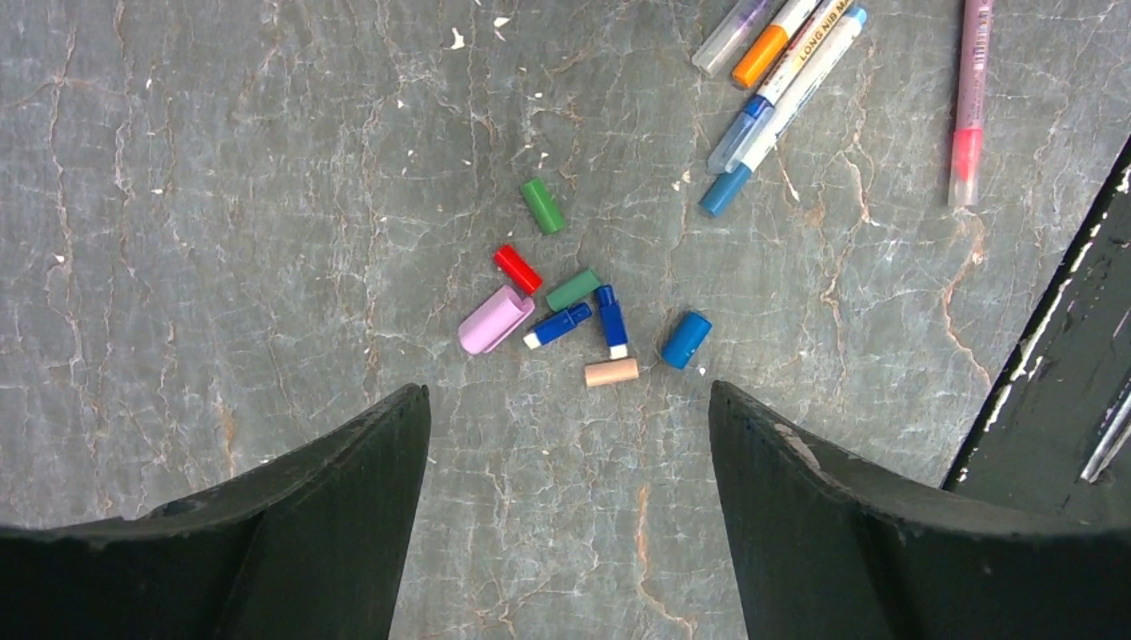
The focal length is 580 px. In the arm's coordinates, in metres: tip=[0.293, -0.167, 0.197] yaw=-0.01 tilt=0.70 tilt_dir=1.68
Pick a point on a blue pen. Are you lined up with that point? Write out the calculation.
Blue pen: pixel (571, 316)
Spot straight below the gripper: (601, 295)
Error right in the picture ≈ -0.017 m
Error up in the picture ≈ -0.011 m
Picture right, in the arm's axes = (cos(yaw), sin(yaw)) = (cos(-0.01), sin(-0.01)) = (1.000, -0.010)
Picture up, in the arm's axes = (-sin(yaw), cos(yaw)) = (0.010, 1.000)
Move = error right * picture right + error up * picture up = -0.017 * (1.000, -0.010) + (-0.011) * (0.010, 1.000) = (-0.017, -0.011) m
Target = tip + move = (0.293, -0.167) + (-0.017, -0.011) = (0.276, -0.178) m
Length of the move = sqrt((-0.017)^2 + (-0.011)^2) = 0.02025 m
Lined up (within 0.02 m)? 0.02025 >= 0.02, so no
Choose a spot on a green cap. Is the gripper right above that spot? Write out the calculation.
Green cap: pixel (539, 200)
Spot straight below the gripper: (601, 295)
Error right in the picture ≈ -0.034 m
Error up in the picture ≈ 0.053 m
Picture right, in the arm's axes = (cos(yaw), sin(yaw)) = (cos(-0.01), sin(-0.01)) = (1.000, -0.010)
Picture up, in the arm's axes = (-sin(yaw), cos(yaw)) = (0.010, 1.000)
Move = error right * picture right + error up * picture up = -0.034 * (1.000, -0.010) + 0.053 * (0.010, 1.000) = (-0.033, 0.053) m
Target = tip + move = (0.293, -0.167) + (-0.033, 0.053) = (0.260, -0.114) m
Length of the move = sqrt((-0.033)^2 + 0.053^2) = 0.062 m
Lined up (within 0.02 m)? 0.062 >= 0.02, so no
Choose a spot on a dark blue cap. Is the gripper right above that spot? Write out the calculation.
Dark blue cap: pixel (724, 190)
Spot straight below the gripper: (601, 295)
Error right in the picture ≈ 0.065 m
Error up in the picture ≈ 0.058 m
Picture right, in the arm's axes = (cos(yaw), sin(yaw)) = (cos(-0.01), sin(-0.01)) = (1.000, -0.010)
Picture up, in the arm's axes = (-sin(yaw), cos(yaw)) = (0.010, 1.000)
Move = error right * picture right + error up * picture up = 0.065 * (1.000, -0.010) + 0.058 * (0.010, 1.000) = (0.066, 0.057) m
Target = tip + move = (0.293, -0.167) + (0.066, 0.057) = (0.359, -0.110) m
Length of the move = sqrt(0.066^2 + 0.057^2) = 0.087 m
Lined up (within 0.02 m)? 0.087 >= 0.02, so no
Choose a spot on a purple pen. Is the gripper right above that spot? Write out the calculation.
Purple pen: pixel (975, 56)
Spot straight below the gripper: (601, 295)
Error right in the picture ≈ 0.187 m
Error up in the picture ≈ 0.122 m
Picture right, in the arm's axes = (cos(yaw), sin(yaw)) = (cos(-0.01), sin(-0.01)) = (1.000, -0.010)
Picture up, in the arm's axes = (-sin(yaw), cos(yaw)) = (0.010, 1.000)
Move = error right * picture right + error up * picture up = 0.187 * (1.000, -0.010) + 0.122 * (0.010, 1.000) = (0.188, 0.120) m
Target = tip + move = (0.293, -0.167) + (0.188, 0.120) = (0.481, -0.047) m
Length of the move = sqrt(0.188^2 + 0.120^2) = 0.223 m
Lined up (within 0.02 m)? 0.223 >= 0.02, so no
